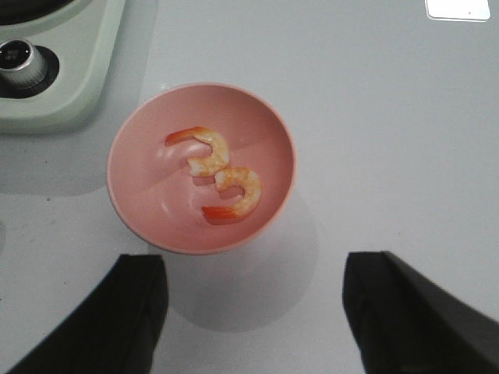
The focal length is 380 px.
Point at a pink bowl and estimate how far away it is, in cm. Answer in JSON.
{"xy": [158, 200], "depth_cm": 30.9}
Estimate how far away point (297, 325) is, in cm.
28.5
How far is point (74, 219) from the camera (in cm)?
32.0
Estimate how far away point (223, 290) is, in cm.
29.6
